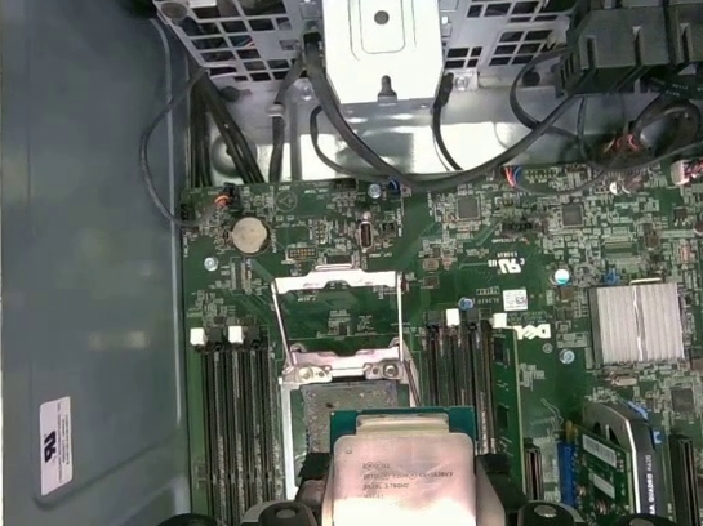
In reality, the silver heatsink at (x=637, y=319) is 4.7cm wide.
The distance separating the circuit board at (x=502, y=261) and the silver heatsink at (x=637, y=319) is roughly 7.7cm.
Measured from the camera, the circuit board at (x=502, y=261) is 28.5cm away.
